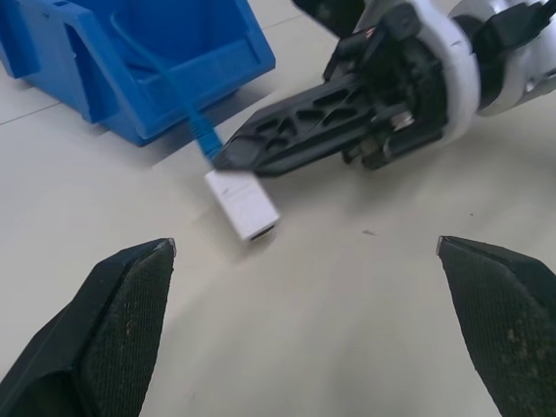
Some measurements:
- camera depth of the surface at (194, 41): 288 mm.
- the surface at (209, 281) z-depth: 174 mm.
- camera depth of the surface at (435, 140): 181 mm.
